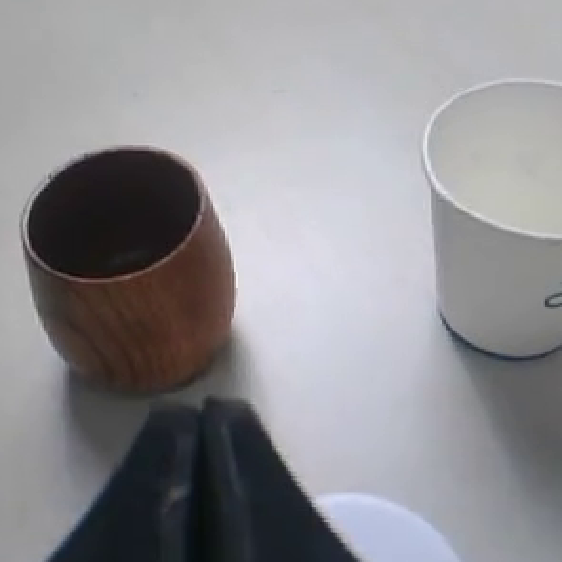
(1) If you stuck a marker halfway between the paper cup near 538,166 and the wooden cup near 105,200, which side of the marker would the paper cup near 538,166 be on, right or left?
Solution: right
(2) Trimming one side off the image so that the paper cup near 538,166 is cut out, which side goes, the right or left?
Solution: right
